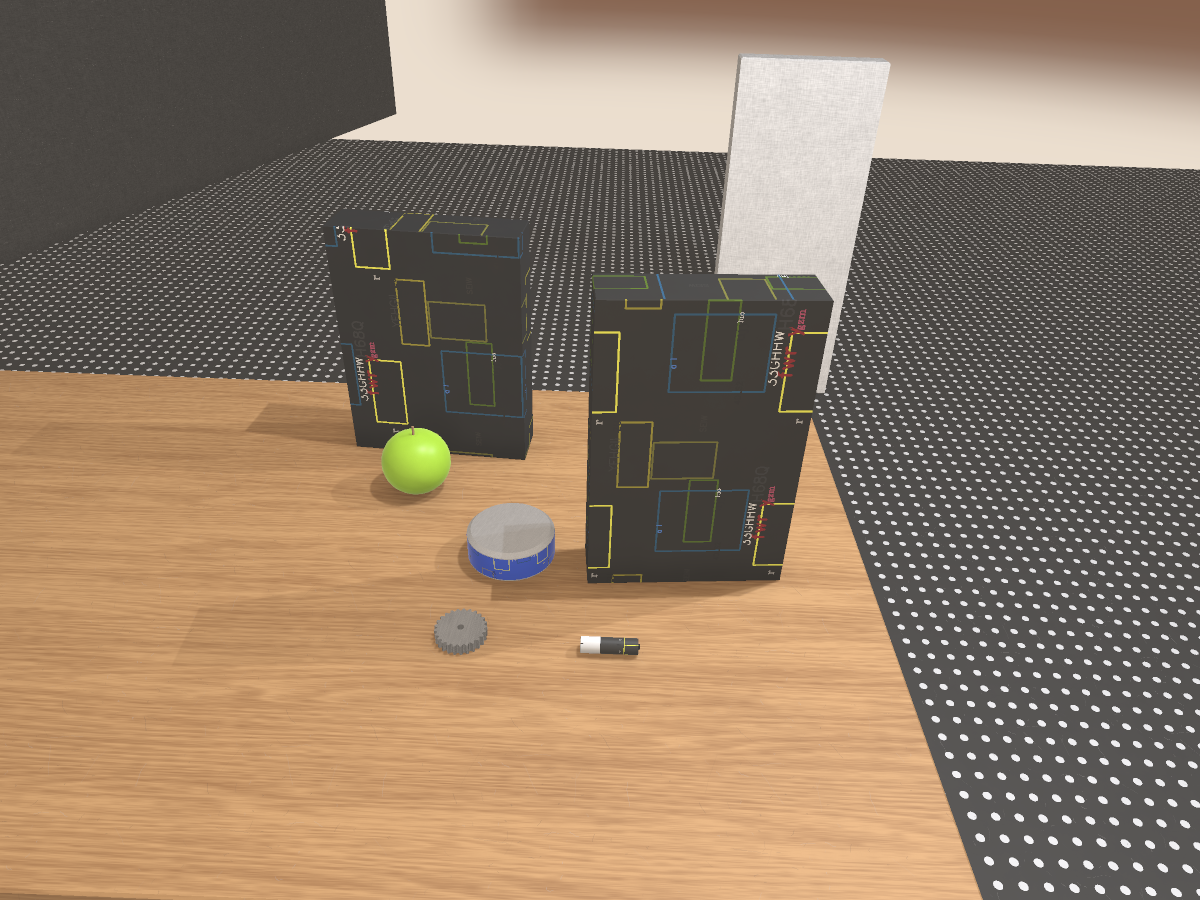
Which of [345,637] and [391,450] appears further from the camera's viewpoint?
[391,450]

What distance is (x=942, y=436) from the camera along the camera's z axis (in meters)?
2.443

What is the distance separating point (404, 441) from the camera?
2.883 ft

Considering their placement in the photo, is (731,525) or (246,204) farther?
(246,204)

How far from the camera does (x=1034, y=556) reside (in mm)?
2004

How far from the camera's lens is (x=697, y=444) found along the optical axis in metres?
0.720

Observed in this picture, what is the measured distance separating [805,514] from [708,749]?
12.94 inches

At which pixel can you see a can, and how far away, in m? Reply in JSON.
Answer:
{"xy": [511, 541], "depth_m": 0.796}

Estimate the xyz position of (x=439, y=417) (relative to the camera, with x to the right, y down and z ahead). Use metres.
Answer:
(-0.181, -0.037, 0.951)

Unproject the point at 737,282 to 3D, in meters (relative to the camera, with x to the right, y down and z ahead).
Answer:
(0.110, -0.135, 0.677)

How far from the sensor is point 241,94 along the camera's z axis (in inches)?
170.52

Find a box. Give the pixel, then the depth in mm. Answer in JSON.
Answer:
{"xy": [435, 327], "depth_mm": 889}

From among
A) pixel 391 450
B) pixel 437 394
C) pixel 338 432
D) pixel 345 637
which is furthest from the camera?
pixel 338 432

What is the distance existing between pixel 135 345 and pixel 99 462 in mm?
2102

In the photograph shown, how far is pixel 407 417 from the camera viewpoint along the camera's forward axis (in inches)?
37.62

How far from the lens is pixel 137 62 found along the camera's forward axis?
3713mm

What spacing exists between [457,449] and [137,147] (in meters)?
3.682

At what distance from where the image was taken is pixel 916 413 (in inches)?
100.36

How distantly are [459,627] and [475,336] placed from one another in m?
0.314
